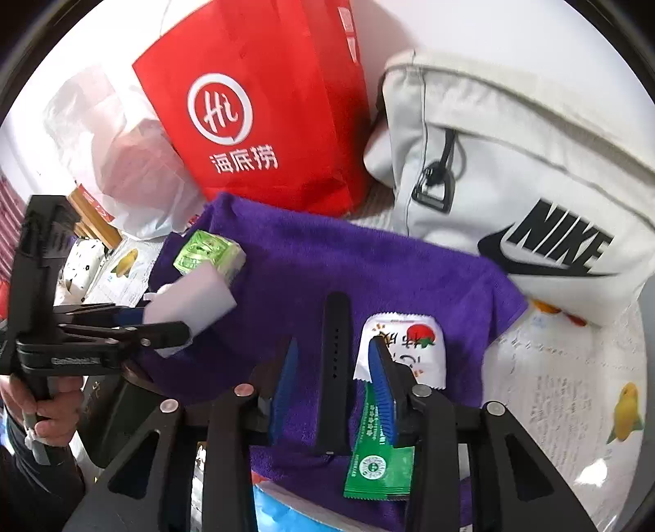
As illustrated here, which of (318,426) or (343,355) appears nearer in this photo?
(318,426)

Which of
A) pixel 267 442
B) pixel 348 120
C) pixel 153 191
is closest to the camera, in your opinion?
pixel 267 442

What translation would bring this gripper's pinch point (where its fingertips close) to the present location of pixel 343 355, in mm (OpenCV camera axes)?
(7, 23, 58)

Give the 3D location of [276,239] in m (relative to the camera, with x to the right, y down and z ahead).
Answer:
(-0.061, -0.042, 0.269)

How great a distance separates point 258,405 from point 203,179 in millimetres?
319

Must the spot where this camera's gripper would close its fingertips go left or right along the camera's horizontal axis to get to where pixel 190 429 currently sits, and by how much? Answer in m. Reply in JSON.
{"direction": "left", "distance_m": 0.046}

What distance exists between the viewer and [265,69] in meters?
0.15

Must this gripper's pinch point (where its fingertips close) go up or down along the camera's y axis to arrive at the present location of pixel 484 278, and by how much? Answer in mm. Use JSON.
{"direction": "up", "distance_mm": 36}

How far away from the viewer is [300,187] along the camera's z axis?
0.25 metres

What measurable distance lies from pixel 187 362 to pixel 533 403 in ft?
1.00

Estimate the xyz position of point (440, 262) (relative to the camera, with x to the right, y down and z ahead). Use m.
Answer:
(0.088, -0.013, 0.194)

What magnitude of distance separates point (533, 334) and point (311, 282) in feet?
0.70

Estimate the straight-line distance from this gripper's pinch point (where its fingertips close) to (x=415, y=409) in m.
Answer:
0.06

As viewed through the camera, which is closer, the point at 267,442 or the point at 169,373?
the point at 267,442

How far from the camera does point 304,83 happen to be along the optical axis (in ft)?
0.51

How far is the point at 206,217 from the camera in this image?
0.949ft

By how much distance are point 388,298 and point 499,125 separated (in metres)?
0.17

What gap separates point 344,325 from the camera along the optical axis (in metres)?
0.20

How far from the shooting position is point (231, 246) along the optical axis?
0.24m

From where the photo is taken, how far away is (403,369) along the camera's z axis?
93 millimetres

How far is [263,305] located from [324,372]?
90 millimetres

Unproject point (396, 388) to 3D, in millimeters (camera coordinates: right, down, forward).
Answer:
(22, 39, 80)

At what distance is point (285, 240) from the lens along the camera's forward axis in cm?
26.5

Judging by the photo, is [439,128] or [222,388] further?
[222,388]

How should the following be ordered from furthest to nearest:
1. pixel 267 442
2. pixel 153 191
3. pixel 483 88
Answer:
1. pixel 153 191
2. pixel 483 88
3. pixel 267 442

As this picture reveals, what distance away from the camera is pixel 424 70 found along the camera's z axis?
0.411ft

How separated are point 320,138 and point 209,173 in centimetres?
16.6
